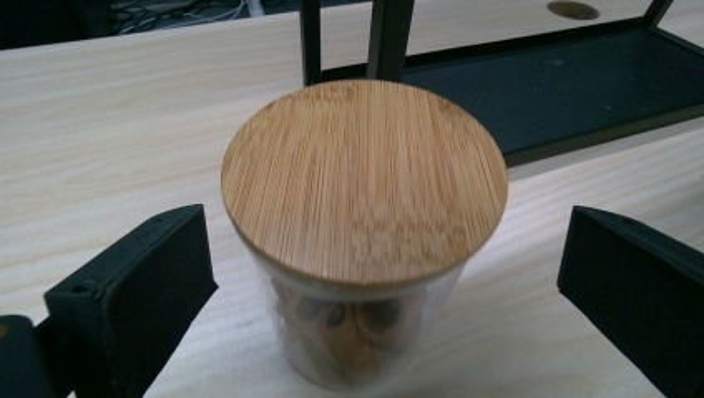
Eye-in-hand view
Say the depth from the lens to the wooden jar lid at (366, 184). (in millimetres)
80
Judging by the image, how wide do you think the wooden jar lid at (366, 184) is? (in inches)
2.5
